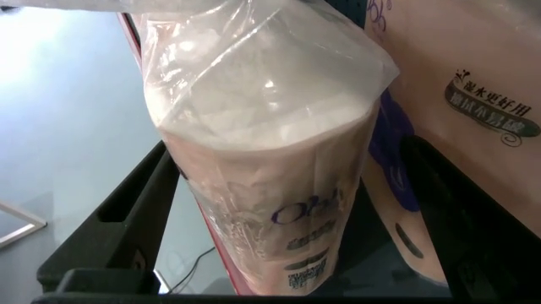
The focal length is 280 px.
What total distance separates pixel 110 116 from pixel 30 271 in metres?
0.878

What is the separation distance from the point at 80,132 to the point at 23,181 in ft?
1.284

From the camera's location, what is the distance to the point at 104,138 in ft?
5.229

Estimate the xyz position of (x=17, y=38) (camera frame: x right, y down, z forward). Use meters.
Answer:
(-2.161, -0.965, 2.348)

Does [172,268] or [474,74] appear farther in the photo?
[172,268]

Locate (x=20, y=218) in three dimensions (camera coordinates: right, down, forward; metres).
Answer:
(-1.223, 0.329, 1.345)

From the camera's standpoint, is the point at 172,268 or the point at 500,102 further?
the point at 172,268

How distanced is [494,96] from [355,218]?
0.166m

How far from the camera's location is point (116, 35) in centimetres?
212.3

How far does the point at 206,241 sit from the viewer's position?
3.952 feet

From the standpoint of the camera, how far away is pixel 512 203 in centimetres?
10.8

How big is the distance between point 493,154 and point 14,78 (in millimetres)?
2877

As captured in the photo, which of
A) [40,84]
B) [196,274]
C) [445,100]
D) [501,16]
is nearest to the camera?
[501,16]

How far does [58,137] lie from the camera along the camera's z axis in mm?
1665

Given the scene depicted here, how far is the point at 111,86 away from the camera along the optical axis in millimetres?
1819

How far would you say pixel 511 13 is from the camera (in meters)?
0.080

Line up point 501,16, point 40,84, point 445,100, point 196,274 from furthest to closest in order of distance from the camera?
point 40,84, point 196,274, point 445,100, point 501,16

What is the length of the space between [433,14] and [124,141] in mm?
1698

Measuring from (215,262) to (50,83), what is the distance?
1842 millimetres

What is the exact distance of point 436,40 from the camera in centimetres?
10.8

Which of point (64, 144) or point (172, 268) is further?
point (64, 144)

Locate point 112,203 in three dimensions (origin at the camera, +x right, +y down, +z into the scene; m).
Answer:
(-0.048, 0.016, 0.083)

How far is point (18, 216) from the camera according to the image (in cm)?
134.1
